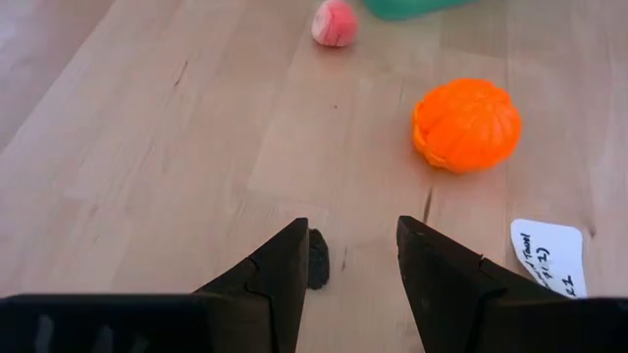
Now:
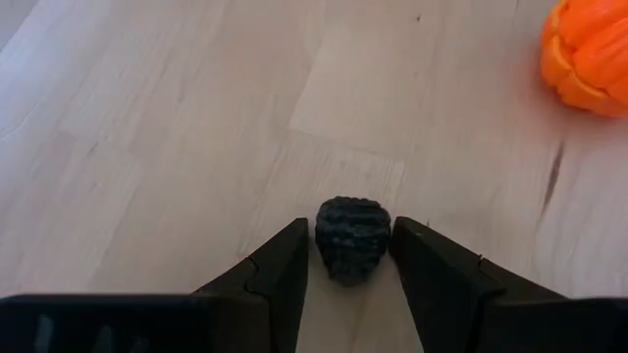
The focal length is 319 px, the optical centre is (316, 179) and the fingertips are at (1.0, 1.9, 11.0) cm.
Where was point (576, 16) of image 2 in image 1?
[426, 112]
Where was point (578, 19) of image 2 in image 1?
[427, 114]
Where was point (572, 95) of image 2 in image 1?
[432, 160]
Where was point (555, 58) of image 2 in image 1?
[417, 138]
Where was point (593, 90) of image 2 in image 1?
[438, 158]
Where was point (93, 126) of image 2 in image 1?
[94, 192]
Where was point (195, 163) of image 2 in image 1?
[176, 217]
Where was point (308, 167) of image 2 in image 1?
[261, 215]
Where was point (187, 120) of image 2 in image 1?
[170, 186]
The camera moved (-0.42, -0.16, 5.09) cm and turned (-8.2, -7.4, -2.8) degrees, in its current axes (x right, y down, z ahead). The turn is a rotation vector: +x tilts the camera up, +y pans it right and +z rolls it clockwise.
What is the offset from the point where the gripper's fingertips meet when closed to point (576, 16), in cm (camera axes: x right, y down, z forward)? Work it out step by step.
Match in image 1: (426, 112)
Lens distortion: small
Corrected for the turn = (426, 112) rotated by (8.2, 7.4, 2.8) degrees = (485, 64)
Disparity in x = 485 − 576 = -91 px
Pixels from centre = 485 − 316 = 169 px
Depth = (focal length × move right − pixels from centre × move ahead) ÷ disparity = (319 × (-0.42) − 169 × 5.09) ÷ (-91) = (-133.98 − 860.21) ÷ (-91) = -994.19 ÷ (-91) = 10.9 cm
Right of the camera ≈ 9.0 cm
Down from the camera ≈ -5.7 cm
Offset = (right, down, depth) − fingertips = (9.0, -5.7, 10.9) − (1.0, 1.9, 11.0) = (8.0, -7.6, -0.1) cm
Would the fingertips close on that exact spot? no
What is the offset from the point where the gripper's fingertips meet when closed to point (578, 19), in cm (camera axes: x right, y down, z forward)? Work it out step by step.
Match in image 1: (427, 114)
Lens distortion: small
Corrected for the turn = (427, 114) rotated by (8.2, 7.4, 2.8) degrees = (486, 67)
Disparity in x = 486 − 578 = -92 px
Pixels from centre = 486 − 316 = 170 px
Depth = (focal length × move right − pixels from centre × move ahead) ÷ disparity = (319 × (-0.42) − 170 × 5.09) ÷ (-92) = (-133.98 − 865.3) ÷ (-92) = -999.28 ÷ (-92) = 10.9 cm
Right of the camera ≈ 9.1 cm
Down from the camera ≈ -5.6 cm
Offset = (right, down, depth) − fingertips = (9.1, -5.6, 10.9) − (1.0, 1.9, 11.0) = (8.1, -7.5, -0.1) cm
Would the fingertips close on that exact spot? no
